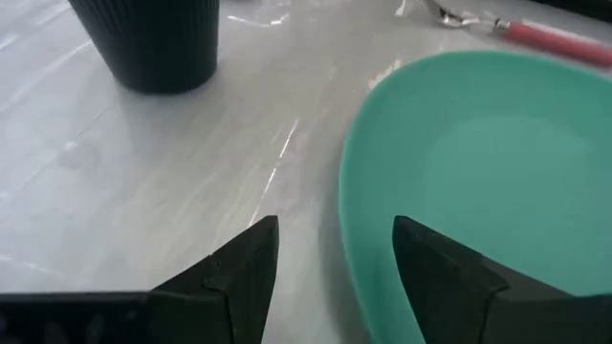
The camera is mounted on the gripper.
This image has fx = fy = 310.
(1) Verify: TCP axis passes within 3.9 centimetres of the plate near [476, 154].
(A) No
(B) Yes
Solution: (A)
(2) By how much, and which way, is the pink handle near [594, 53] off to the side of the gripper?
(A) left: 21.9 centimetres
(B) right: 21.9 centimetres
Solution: (B)
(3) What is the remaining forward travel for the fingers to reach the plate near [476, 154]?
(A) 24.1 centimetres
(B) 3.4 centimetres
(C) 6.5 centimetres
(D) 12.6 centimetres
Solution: (C)
